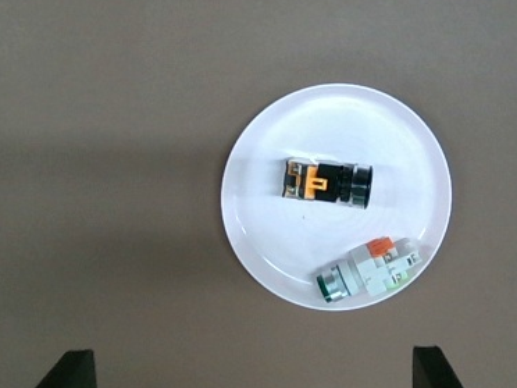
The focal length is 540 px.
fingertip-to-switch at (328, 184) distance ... 25.4 cm
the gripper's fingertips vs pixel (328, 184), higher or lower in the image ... lower
